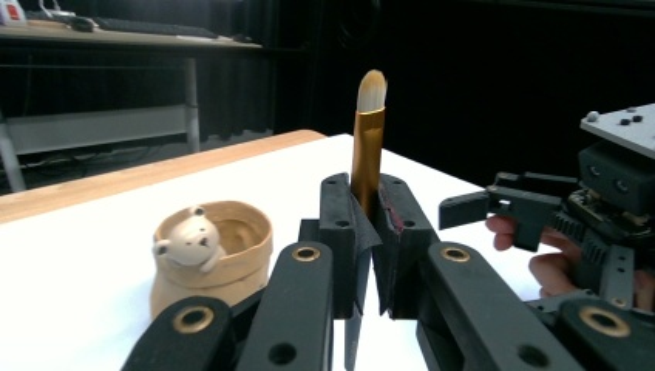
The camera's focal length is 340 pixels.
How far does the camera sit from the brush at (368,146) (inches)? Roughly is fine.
4 in.
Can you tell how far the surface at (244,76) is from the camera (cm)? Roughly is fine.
231 cm.
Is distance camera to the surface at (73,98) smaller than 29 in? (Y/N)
N.
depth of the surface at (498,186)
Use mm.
265 mm.
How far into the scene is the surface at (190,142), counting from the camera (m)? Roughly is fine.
1.76 m.
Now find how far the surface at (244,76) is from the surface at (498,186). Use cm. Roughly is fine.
229 cm.
